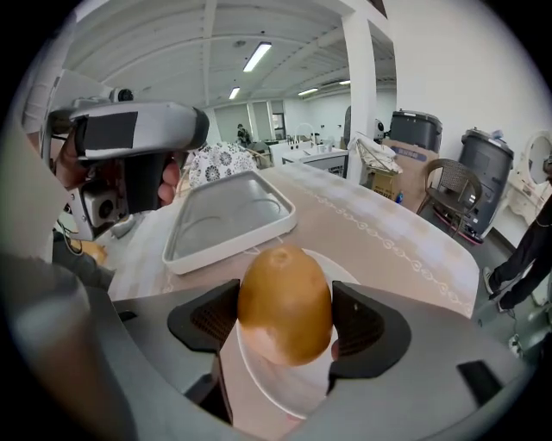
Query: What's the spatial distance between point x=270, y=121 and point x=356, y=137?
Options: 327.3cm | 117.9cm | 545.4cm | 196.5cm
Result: 545.4cm
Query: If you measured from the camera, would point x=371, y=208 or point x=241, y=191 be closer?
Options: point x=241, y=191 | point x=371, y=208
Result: point x=371, y=208
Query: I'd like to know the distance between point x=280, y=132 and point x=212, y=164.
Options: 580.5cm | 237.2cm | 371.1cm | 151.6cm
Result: 580.5cm
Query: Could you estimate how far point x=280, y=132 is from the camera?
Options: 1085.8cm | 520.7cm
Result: 520.7cm
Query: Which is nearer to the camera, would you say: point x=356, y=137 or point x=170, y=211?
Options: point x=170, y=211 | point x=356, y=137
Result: point x=170, y=211
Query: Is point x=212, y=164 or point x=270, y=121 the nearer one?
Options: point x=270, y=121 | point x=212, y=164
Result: point x=212, y=164
